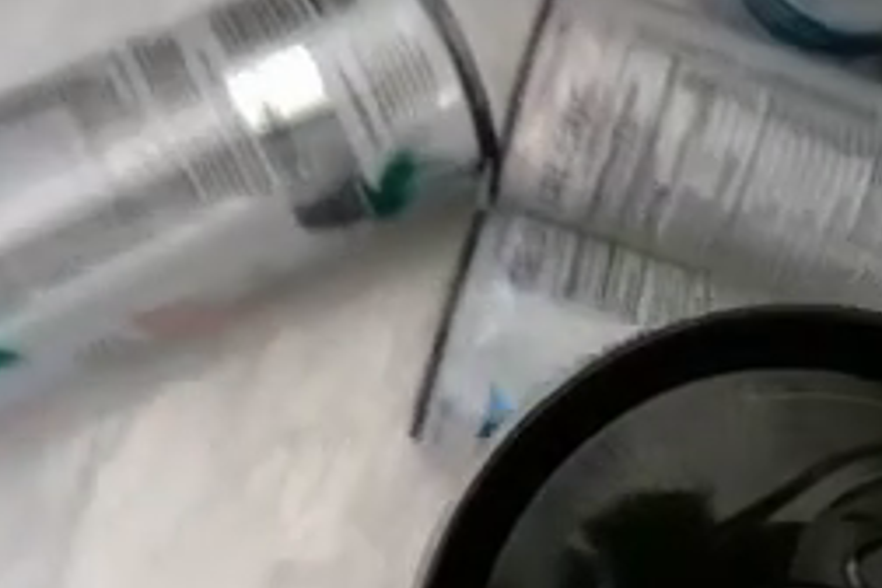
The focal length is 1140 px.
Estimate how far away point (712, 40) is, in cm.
24.5
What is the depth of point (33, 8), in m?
0.268
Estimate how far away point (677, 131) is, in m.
0.235
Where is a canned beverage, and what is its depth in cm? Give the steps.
Pixel: (61, 225)
Opposite edges: (30, 86), (138, 340)
Size in pixels = √((138 − 30)² + (340 − 86)²) = 276 px
Real size ≈ 5.5 cm
Depth = focal length × real size / size in pixels = 1140 × 5.5 / 276 = 22.7 cm
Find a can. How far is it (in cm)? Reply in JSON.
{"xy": [698, 141], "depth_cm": 23.6}
